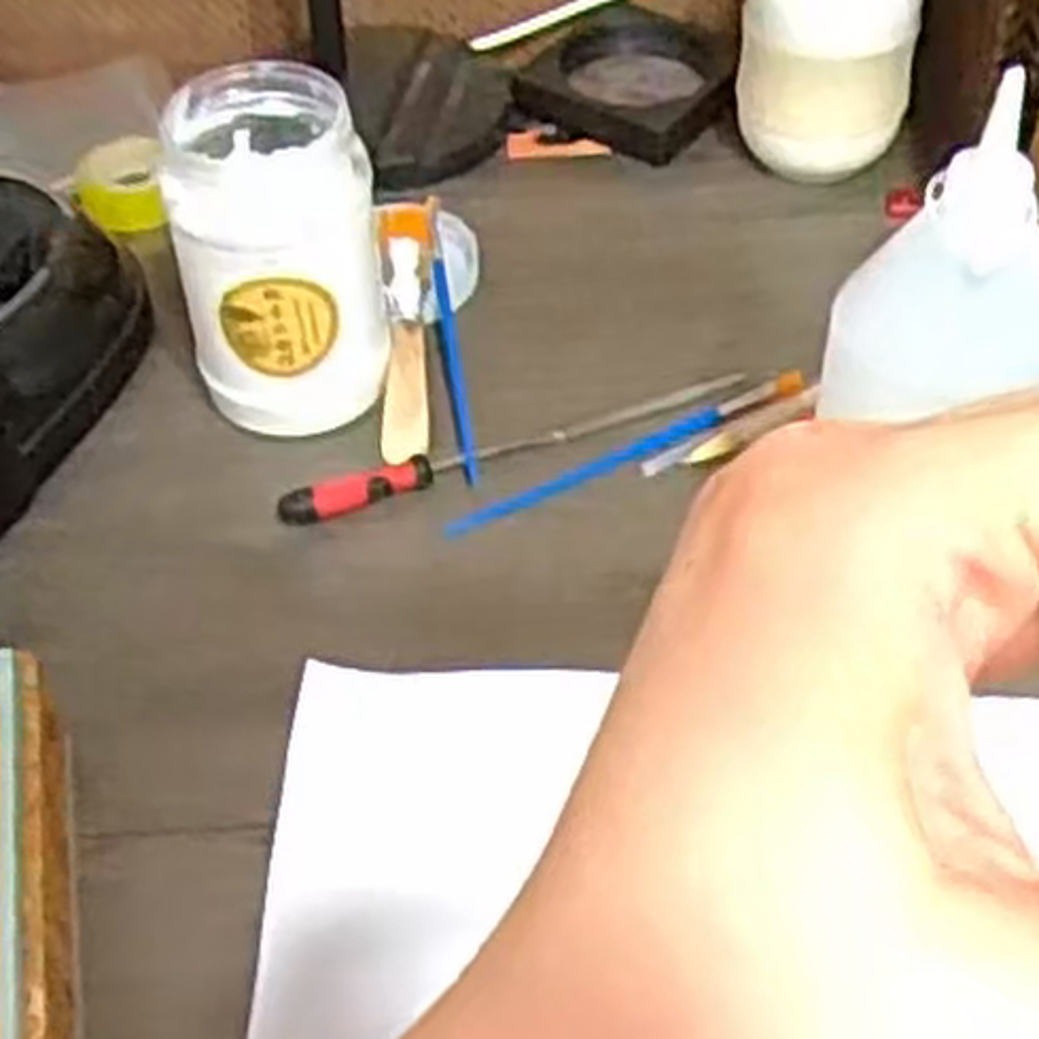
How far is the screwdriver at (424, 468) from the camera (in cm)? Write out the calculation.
Edges: (276, 513), (745, 380)
Physical size across the line of sight ≈ 19.1 cm
Size in the image = √((745 - 276)² + (513 - 380)²) = 487 px
Focal length ≈ 1590 px
Distance from the camera = focal length · physical size / size in the image = 1590 · 19.1 / 487 = 62.4 cm
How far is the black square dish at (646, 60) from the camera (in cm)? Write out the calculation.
Edges: (540, 51), (720, 115)
Physical size across the line of sight ≈ 9.4 cm
Size in the image = √((720 - 540)² + (115 - 51)²) = 191 px
Distance from the camera = focal length · physical size / size in the image = 1590 · 9.4 / 191 = 78.3 cm
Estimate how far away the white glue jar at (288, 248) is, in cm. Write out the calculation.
Edges: (238, 63), (314, 437)
Physical size across the line of sight ≈ 14.9 cm
Size in the image = √((314 - 238)² + (437 - 63)²) = 382 px
Distance from the camera = focal length · physical size / size in the image = 1590 · 14.9 / 382 = 62.0 cm
